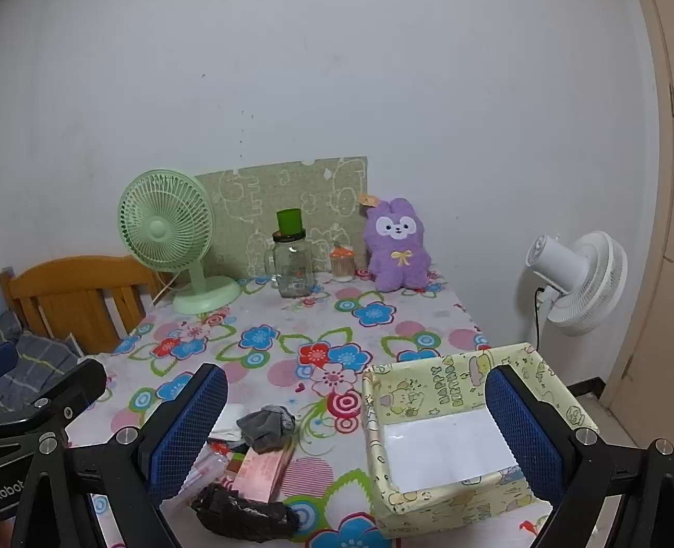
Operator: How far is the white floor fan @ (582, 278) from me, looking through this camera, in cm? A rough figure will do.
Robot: 63 cm
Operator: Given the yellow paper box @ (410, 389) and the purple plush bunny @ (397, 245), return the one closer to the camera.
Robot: The yellow paper box
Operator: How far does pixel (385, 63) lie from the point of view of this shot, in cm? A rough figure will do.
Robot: 65 cm
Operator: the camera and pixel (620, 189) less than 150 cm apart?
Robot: Yes
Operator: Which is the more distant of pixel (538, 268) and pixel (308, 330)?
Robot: Pixel (538, 268)
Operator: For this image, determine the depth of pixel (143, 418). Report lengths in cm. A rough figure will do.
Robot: 38 cm
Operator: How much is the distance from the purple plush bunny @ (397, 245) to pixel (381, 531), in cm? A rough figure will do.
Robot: 56 cm
